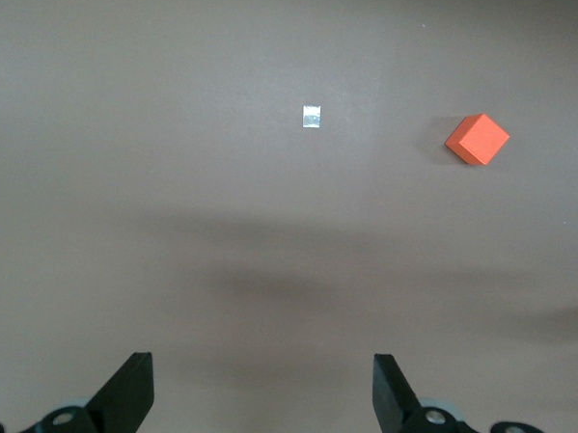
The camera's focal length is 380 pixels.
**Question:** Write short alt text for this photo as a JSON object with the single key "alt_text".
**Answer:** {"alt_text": "An orange block and a small shiny square on a grey surface, with two black gripper fingers at the bottom edge."}

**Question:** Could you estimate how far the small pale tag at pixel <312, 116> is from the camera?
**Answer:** 53.3 cm

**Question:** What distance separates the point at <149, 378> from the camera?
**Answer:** 14.8 cm

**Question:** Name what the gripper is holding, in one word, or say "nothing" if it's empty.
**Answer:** nothing

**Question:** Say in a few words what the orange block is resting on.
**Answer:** a plain grey surface

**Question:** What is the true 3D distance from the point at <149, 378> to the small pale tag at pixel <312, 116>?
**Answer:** 44.6 cm

